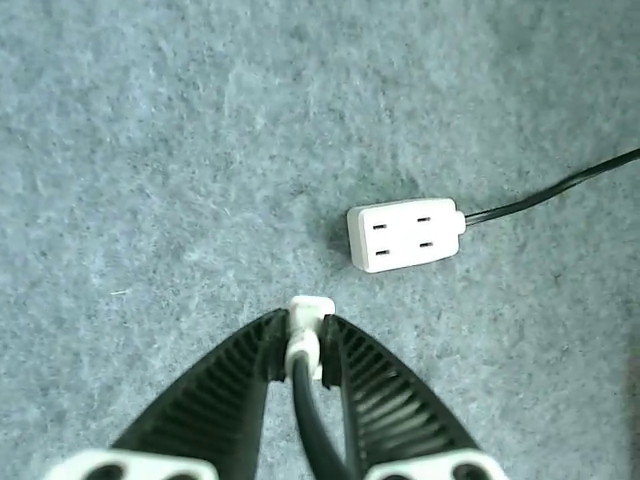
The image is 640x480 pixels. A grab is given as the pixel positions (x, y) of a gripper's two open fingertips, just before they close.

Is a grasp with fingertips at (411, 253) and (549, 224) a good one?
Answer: No

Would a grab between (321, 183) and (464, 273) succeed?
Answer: Yes

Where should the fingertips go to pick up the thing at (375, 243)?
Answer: [[391, 177], [401, 282]]

